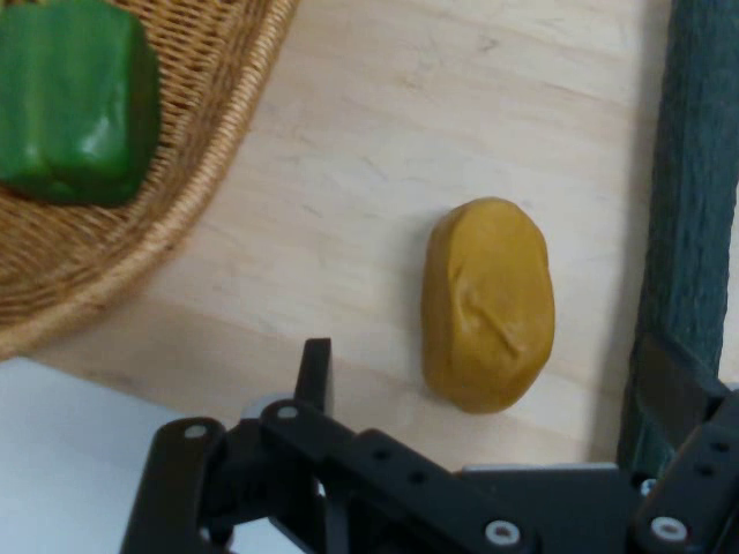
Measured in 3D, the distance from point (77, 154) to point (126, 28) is 58mm.
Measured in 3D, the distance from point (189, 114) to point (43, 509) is 191mm.
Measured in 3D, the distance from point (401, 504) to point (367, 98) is 286mm.
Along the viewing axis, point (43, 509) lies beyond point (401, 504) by 201mm.
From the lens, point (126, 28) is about 293mm away.
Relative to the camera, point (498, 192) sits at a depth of 347mm.
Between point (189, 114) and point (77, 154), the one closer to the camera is point (77, 154).
